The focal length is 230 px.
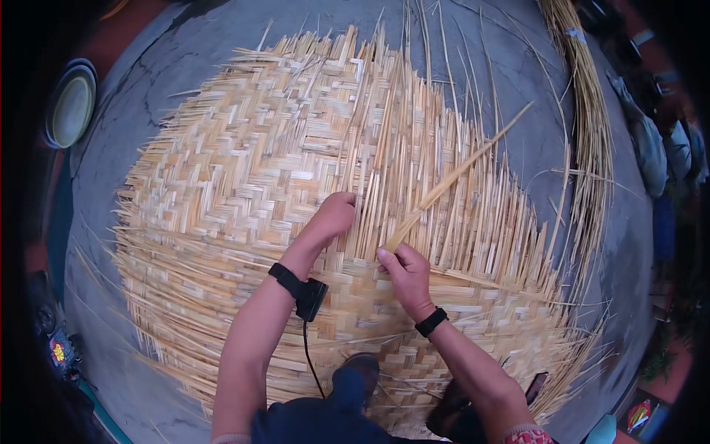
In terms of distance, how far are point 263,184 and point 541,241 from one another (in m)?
0.71

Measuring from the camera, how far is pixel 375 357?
1.504ft

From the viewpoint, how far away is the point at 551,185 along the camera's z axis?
21.20 inches

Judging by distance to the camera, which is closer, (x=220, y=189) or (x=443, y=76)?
(x=220, y=189)

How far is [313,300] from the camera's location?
1.110 feet

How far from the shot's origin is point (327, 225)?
1.106 feet

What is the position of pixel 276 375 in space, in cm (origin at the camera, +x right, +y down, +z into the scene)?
(-23.4, 35.4, 45.3)

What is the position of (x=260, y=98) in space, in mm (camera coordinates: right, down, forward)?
(-269, -336, 441)

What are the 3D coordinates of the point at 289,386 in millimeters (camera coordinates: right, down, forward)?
(-205, 389, 459)

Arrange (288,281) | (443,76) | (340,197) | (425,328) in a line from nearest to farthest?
(288,281) < (425,328) < (340,197) < (443,76)

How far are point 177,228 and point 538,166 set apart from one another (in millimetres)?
1019

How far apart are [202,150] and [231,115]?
4.51 inches

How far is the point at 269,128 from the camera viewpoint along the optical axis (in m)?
0.45

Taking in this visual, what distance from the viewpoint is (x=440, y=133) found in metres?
0.47

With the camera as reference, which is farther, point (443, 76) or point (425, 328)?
point (443, 76)

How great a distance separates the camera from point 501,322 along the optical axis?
502mm

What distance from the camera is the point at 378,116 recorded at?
47.2 cm

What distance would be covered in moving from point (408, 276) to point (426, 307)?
61 mm

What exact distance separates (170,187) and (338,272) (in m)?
0.51

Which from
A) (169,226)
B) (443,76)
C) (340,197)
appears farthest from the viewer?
(443,76)

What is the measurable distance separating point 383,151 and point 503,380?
47.6 centimetres

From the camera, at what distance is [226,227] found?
44.1 cm
